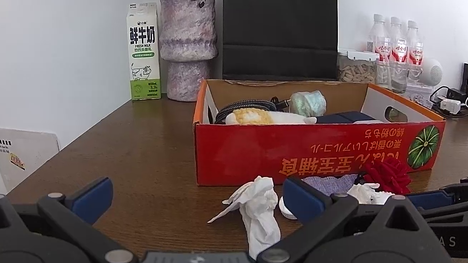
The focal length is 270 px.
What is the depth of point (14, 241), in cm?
5.4
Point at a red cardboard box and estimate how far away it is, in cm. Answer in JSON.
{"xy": [232, 155], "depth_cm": 26.1}
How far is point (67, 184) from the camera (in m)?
0.280
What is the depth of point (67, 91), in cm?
78.4
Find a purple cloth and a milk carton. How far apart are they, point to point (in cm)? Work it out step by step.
Purple cloth: pixel (330, 185), depth ≈ 24.4 cm
Milk carton: pixel (141, 18), depth ≈ 58.5 cm
Difference in the image plane ≈ 39.9 cm
Depth difference = 58.5 - 24.4 = 34.1 cm
Straight-line distance = sqrt(difference in the image plane^2 + depth difference^2) = sqrt(39.9^2 + 34.1^2) = 52.5 cm
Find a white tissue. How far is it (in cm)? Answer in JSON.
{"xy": [256, 198], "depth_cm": 20.1}
